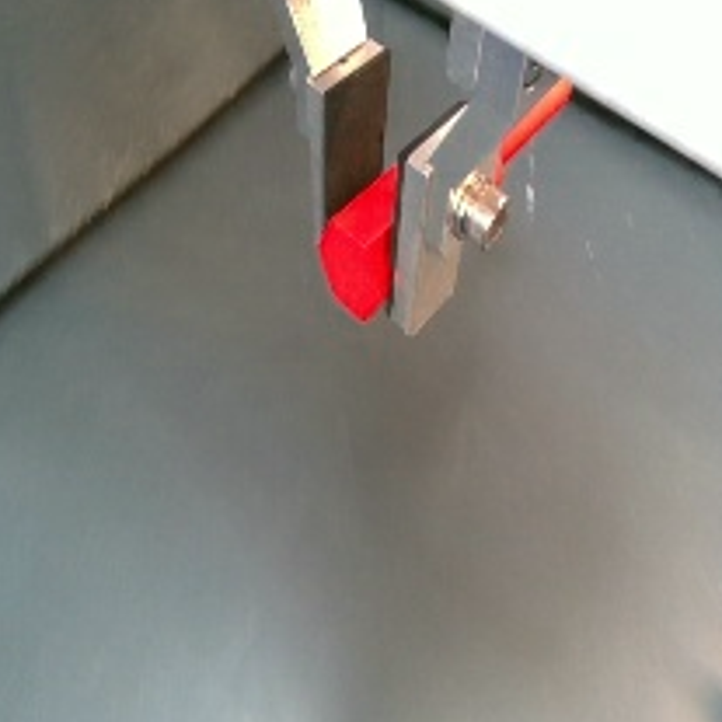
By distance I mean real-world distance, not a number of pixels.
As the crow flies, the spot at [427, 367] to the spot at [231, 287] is 3.3 inches.
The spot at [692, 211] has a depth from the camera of 9.8 inches.
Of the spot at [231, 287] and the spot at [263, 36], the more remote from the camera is the spot at [263, 36].
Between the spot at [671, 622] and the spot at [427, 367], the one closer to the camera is the spot at [671, 622].
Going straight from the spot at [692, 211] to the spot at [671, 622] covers 5.8 inches.
